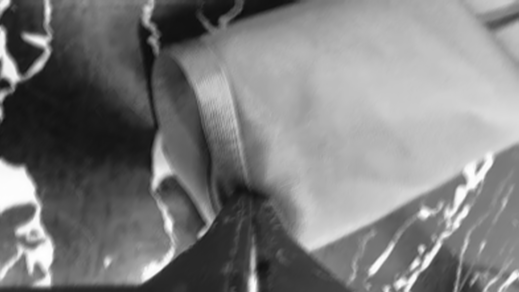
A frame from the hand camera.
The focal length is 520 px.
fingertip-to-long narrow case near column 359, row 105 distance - 42 millimetres.
